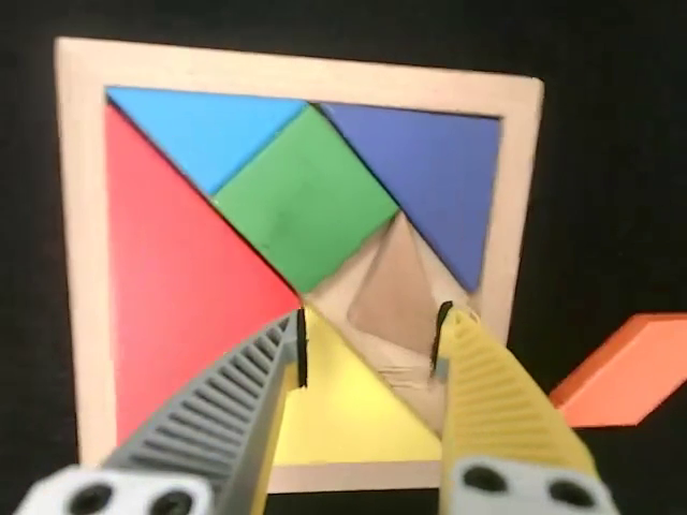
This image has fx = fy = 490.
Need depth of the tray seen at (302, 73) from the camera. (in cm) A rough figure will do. 13 cm.
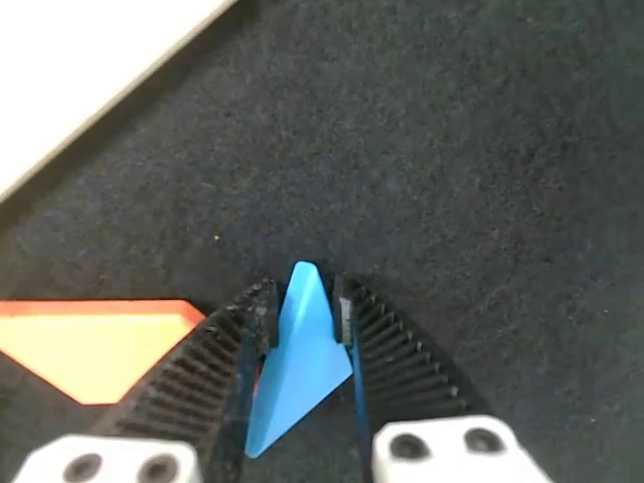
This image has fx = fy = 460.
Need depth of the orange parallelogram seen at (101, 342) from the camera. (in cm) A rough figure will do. 11 cm.
